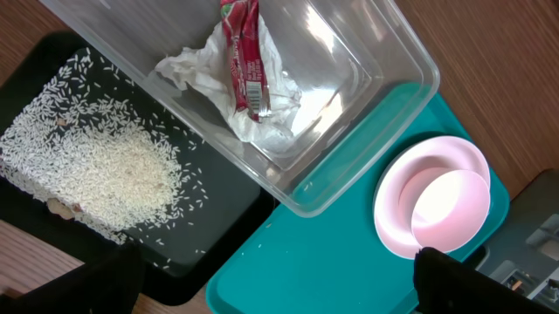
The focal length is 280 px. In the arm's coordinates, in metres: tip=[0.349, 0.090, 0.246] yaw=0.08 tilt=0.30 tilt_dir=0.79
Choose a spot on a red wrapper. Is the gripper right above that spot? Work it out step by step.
Red wrapper: pixel (243, 69)
Spot straight below the gripper: (232, 137)
Gap right in the image ≈ 0.011 m
Gap up in the image ≈ 0.068 m
Image right, in the arm's axes = (cos(yaw), sin(yaw)) = (cos(0.08), sin(0.08)) = (0.997, 0.080)
Image up, in the arm's axes = (-sin(yaw), cos(yaw)) = (-0.080, 0.997)
Move = gap right * image right + gap up * image up = 0.011 * (0.997, 0.080) + 0.068 * (-0.080, 0.997) = (0.006, 0.069) m
New position = tip + move = (0.349, 0.090) + (0.006, 0.069) = (0.355, 0.159) m
Length of the move = sqrt(0.006^2 + 0.069^2) = 0.069 m
Lined up (within 0.02 m)? 0.069 >= 0.02, so no
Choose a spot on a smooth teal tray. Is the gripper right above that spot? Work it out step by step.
Smooth teal tray: pixel (313, 265)
Spot straight below the gripper: (232, 137)
Gap right in the image ≈ 0.111 m
Gap up in the image ≈ -0.196 m
Image right, in the arm's axes = (cos(yaw), sin(yaw)) = (cos(0.08), sin(0.08)) = (0.997, 0.080)
Image up, in the arm's axes = (-sin(yaw), cos(yaw)) = (-0.080, 0.997)
Move = gap right * image right + gap up * image up = 0.111 * (0.997, 0.080) + (-0.196) * (-0.080, 0.997) = (0.126, -0.187) m
New position = tip + move = (0.349, 0.090) + (0.126, -0.187) = (0.475, -0.097) m
Length of the move = sqrt(0.126^2 + (-0.187)^2) = 0.225 m
Lined up (within 0.02 m)? 0.225 >= 0.02, so no
